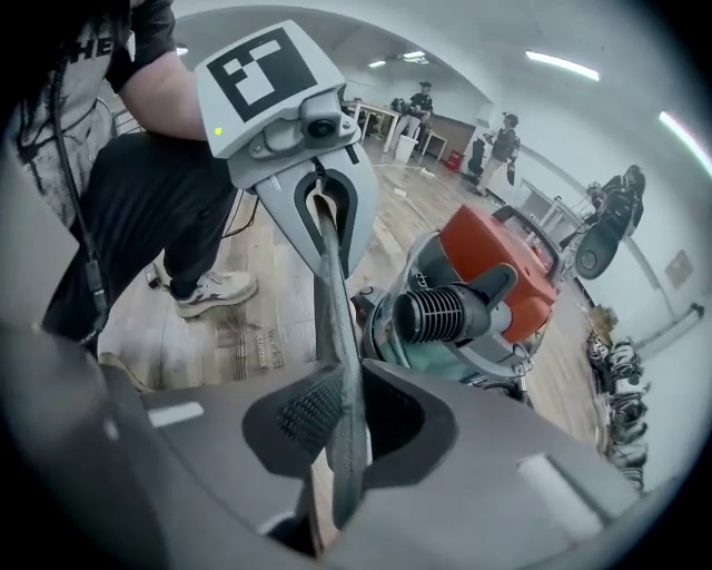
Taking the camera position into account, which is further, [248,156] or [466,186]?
[466,186]

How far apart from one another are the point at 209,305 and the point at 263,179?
0.524 meters

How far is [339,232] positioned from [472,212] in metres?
0.192

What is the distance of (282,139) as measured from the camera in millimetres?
95

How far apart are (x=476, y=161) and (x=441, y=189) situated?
9.596 feet

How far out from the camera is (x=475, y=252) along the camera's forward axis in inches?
7.55

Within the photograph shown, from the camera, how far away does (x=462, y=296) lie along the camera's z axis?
0.147 metres

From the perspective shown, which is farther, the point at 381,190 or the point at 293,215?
the point at 381,190

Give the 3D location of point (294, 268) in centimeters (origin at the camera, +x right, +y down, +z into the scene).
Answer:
(-23.0, -4.0, 60.8)

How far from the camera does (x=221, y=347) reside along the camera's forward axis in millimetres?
381

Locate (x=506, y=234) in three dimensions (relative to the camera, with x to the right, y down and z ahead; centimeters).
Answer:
(22.4, -6.7, 19.6)

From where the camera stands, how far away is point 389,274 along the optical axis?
2.351 feet

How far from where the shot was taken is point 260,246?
0.636m

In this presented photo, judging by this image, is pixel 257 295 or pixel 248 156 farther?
pixel 257 295

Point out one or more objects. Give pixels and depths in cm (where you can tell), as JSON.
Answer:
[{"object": "bag", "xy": [332, 301]}, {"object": "black ribbed inlet", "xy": [445, 312], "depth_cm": 13.5}]

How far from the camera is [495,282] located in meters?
0.139

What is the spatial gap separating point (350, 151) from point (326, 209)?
60 millimetres

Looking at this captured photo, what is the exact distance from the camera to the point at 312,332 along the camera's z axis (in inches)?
18.98
